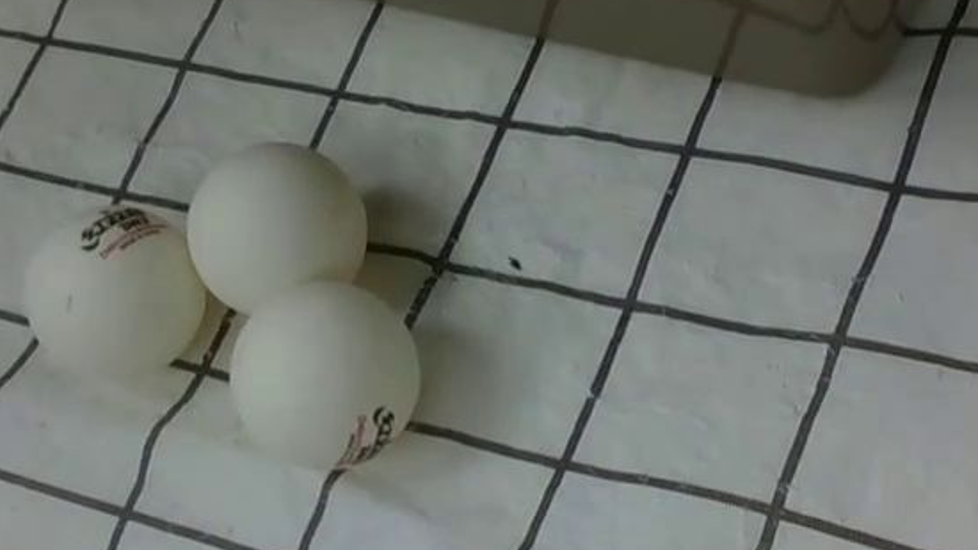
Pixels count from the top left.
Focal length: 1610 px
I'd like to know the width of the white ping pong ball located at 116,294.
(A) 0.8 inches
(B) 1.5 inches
B
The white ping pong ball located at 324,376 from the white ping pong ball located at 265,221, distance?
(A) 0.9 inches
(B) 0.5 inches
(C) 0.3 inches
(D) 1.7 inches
D
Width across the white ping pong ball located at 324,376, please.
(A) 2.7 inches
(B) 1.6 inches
B
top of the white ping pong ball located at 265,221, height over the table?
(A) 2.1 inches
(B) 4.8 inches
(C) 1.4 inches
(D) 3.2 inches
C
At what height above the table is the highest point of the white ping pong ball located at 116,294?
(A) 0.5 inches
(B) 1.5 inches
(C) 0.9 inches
B
